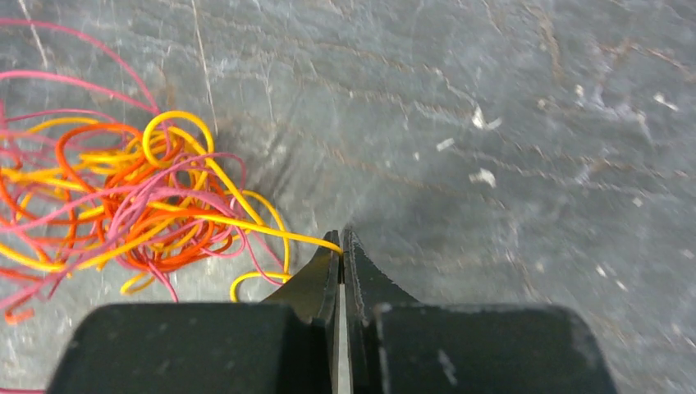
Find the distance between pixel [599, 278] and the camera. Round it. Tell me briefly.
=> About 0.15 metres from the camera.
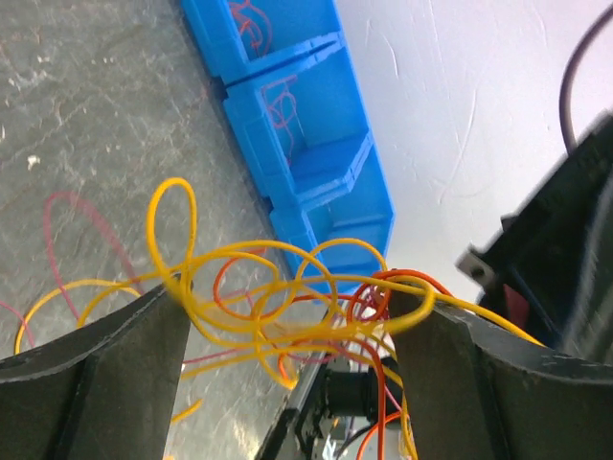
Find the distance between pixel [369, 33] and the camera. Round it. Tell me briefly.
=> About 0.68 metres from the camera.
